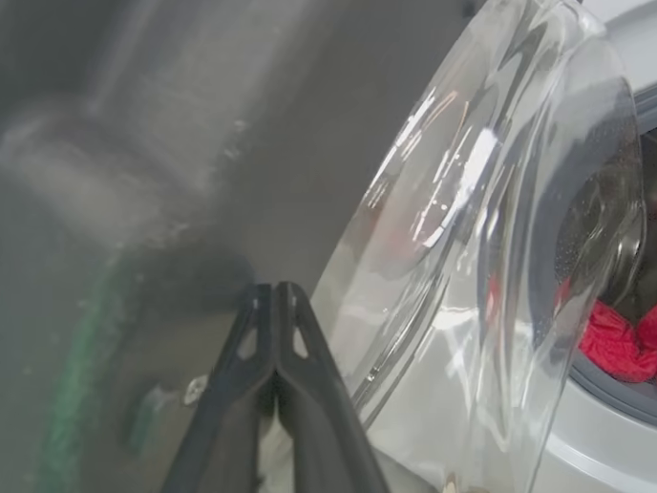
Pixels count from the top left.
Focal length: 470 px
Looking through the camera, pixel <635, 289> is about 76.3 cm away.
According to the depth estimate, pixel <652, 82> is 38.6 cm from the camera.
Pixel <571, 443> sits 52.4 cm from the camera.
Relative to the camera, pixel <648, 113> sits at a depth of 39.3 cm.
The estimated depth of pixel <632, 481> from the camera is 50.1 cm.
